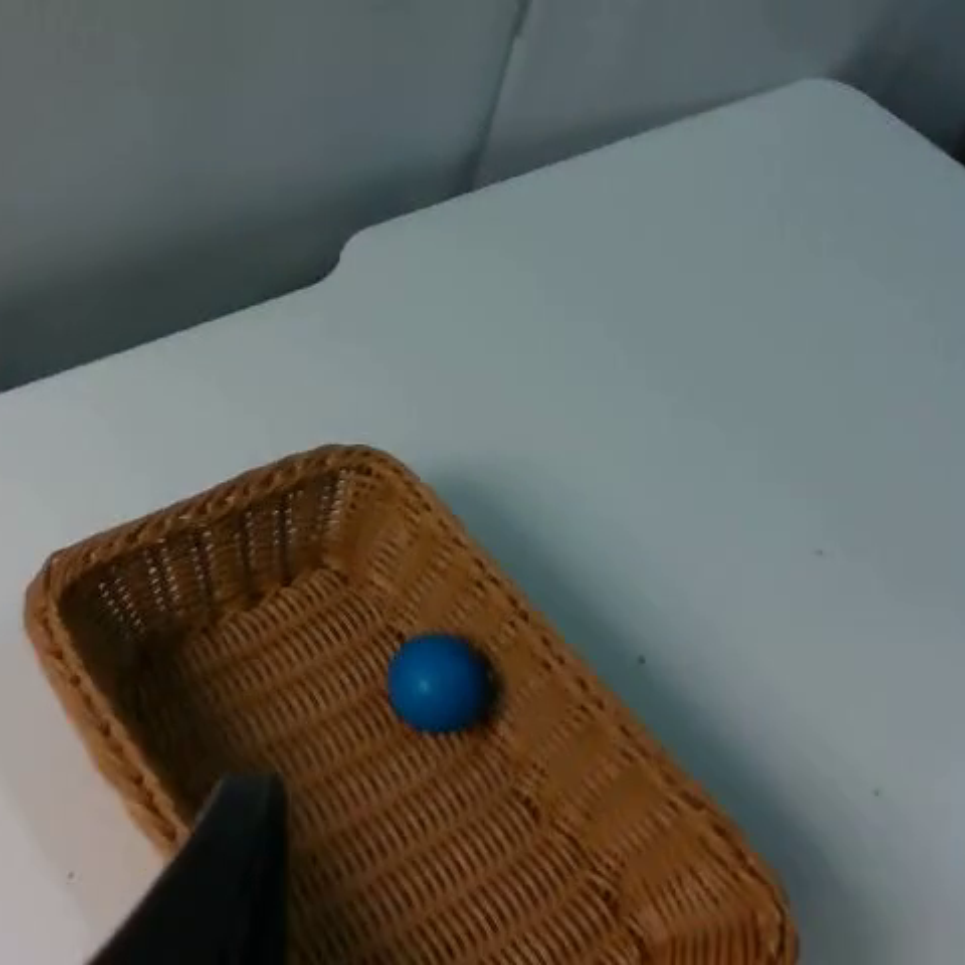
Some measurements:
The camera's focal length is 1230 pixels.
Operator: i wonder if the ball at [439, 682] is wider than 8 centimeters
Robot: no
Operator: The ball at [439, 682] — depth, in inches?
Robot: 21.4 inches
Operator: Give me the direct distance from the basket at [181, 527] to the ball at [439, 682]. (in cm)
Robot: 13.3 centimeters
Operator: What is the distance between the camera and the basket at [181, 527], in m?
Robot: 0.547 meters
